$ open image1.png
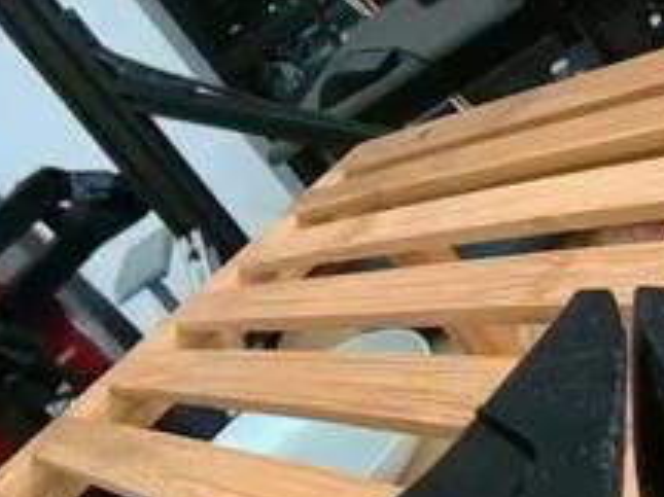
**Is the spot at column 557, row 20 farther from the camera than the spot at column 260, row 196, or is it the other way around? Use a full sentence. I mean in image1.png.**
In terms of distance to the camera, between the spot at column 557, row 20 and the spot at column 260, row 196 the larger belongs to the spot at column 260, row 196.

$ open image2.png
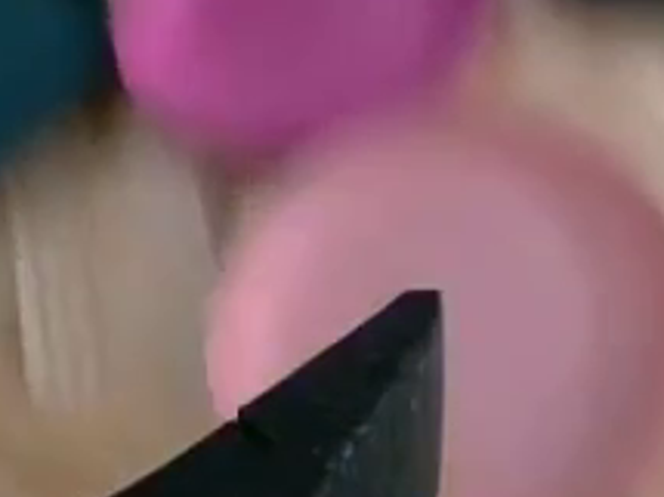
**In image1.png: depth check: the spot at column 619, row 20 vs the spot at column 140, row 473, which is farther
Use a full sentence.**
When the spot at column 619, row 20 and the spot at column 140, row 473 are compared by camera distance, the farther is the spot at column 619, row 20.

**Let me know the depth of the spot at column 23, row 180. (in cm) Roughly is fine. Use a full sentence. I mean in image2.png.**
In camera coordinates, the spot at column 23, row 180 has a depth of 52 cm.

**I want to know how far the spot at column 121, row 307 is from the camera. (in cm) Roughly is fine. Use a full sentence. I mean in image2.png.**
The spot at column 121, row 307 has a depth from the camera of 48 cm.

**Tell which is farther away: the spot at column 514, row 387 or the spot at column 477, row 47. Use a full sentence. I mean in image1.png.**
Of the two, the spot at column 514, row 387 and the spot at column 477, row 47, the farther is the spot at column 477, row 47.

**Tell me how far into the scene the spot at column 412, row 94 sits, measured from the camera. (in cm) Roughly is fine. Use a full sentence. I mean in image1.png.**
The spot at column 412, row 94 appears at a camera distance of 114 cm.

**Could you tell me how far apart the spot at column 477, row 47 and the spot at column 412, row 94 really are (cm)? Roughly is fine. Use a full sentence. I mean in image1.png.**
The Euclidean distance from the spot at column 477, row 47 to the spot at column 412, row 94 measures 9 cm.

